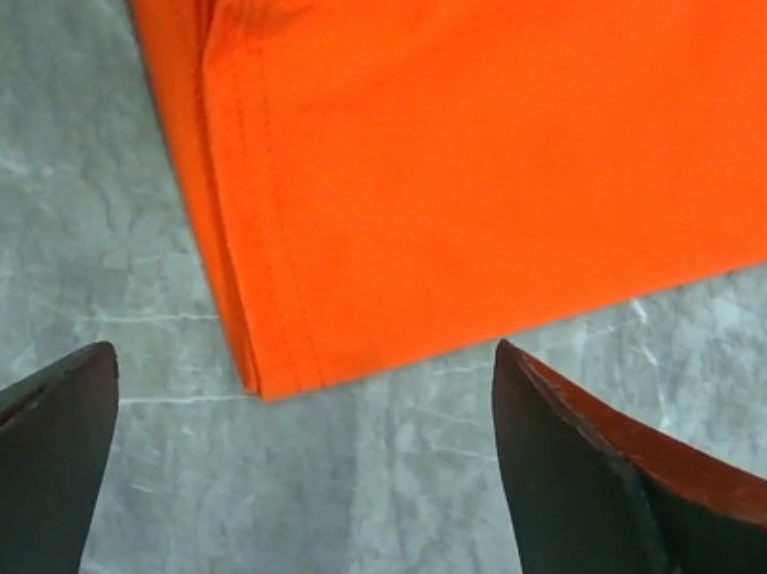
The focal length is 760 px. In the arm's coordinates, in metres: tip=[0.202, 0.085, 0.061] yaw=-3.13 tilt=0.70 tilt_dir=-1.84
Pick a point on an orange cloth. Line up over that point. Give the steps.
Orange cloth: pixel (496, 73)
Where the gripper would land: (264, 300)
Gap right in the image ≈ 0.063 m
Gap up in the image ≈ 0.058 m
Image right, in the arm's axes = (cos(yaw), sin(yaw)) = (cos(-3.13), sin(-3.13)) = (-1.000, -0.012)
Image up, in the arm's axes = (-sin(yaw), cos(yaw)) = (0.012, -1.000)
Move = gap right × image right + gap up × image up = 0.063 × (-1.000, -0.012) + 0.058 × (0.012, -1.000) = (-0.062, -0.059) m
Goal = tip + move = (0.202, 0.085) + (-0.062, -0.059) = (0.140, 0.026) m
Length of the move = √((-0.062)² + (-0.059)²) = 0.086 m
Lined up before moving (within 0.02 m)? 0.086 ≥ 0.02, so no
